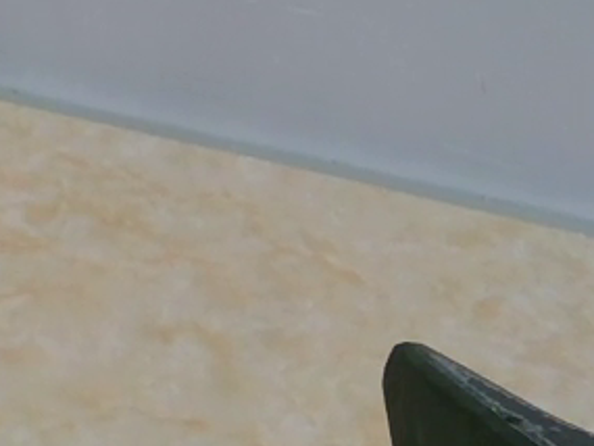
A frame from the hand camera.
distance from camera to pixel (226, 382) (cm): 46.0
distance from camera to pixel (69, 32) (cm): 59.4
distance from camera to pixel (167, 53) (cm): 59.0
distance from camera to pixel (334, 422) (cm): 45.3
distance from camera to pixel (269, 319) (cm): 49.4
